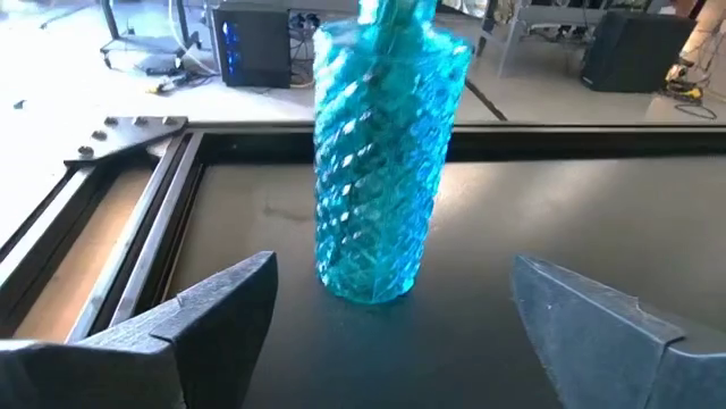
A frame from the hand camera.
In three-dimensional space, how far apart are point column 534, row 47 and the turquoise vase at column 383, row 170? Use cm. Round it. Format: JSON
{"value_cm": 403}
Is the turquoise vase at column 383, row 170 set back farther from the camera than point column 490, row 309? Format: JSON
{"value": false}
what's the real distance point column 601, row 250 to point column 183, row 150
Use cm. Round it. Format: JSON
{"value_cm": 27}
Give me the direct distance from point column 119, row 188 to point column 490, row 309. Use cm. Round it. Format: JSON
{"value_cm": 22}
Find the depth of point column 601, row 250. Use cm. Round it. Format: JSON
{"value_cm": 22}
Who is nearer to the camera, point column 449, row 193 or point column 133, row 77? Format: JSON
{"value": "point column 449, row 193"}
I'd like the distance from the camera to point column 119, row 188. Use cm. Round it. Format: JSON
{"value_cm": 22}
